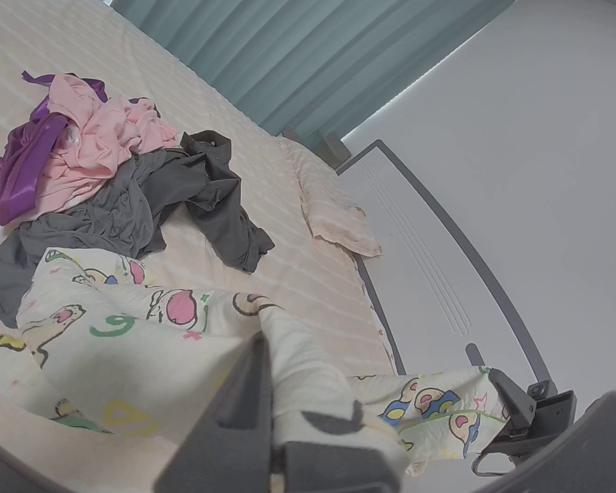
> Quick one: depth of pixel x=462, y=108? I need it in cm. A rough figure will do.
110
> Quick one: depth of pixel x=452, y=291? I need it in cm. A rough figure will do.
85
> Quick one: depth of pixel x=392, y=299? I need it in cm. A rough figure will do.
98
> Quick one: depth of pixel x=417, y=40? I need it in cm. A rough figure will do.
119
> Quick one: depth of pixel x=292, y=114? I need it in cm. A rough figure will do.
149
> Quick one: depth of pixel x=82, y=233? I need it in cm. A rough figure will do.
19
